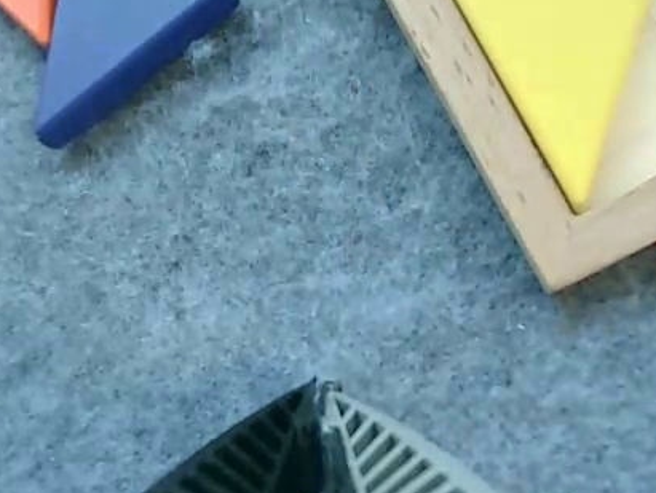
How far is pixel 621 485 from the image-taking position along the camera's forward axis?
0.12 meters

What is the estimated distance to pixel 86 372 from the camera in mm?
142

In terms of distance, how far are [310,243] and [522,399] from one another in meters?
0.05

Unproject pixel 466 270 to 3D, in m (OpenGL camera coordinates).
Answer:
(0.025, -0.004, -0.129)

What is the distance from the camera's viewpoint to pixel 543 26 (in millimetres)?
123

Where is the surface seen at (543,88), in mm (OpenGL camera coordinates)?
(36, 26, -122)

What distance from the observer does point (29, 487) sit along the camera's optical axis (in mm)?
142

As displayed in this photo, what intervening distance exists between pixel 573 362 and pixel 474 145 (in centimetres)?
4.1

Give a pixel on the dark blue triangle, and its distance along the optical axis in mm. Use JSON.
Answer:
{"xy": [126, 19], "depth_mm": 139}

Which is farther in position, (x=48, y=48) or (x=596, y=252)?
(x=48, y=48)

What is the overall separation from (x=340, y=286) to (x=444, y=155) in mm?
31

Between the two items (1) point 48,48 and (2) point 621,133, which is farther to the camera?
(1) point 48,48

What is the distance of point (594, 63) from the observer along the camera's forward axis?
12.0 centimetres

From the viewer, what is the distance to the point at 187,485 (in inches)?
3.87

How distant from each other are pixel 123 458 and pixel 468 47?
99mm

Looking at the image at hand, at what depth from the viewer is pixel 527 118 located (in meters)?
0.12

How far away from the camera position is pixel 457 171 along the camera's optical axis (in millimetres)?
132
